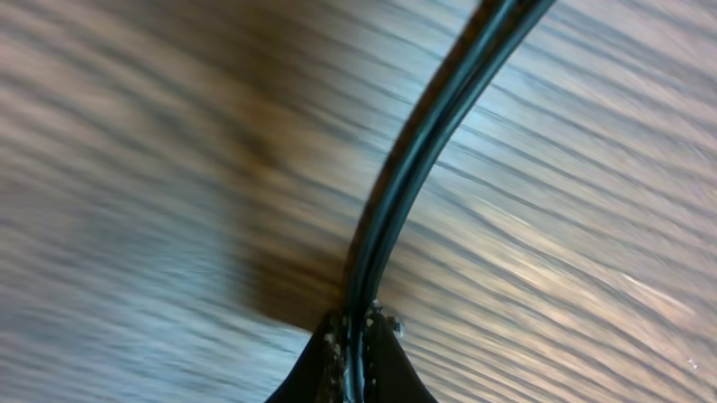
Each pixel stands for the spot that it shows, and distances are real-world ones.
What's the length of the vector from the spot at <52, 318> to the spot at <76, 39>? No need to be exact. 7 cm.
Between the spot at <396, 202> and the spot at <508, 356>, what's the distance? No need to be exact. 6 cm.
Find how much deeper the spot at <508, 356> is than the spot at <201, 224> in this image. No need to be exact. 2 cm.
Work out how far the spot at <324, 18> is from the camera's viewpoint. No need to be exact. 8 cm.
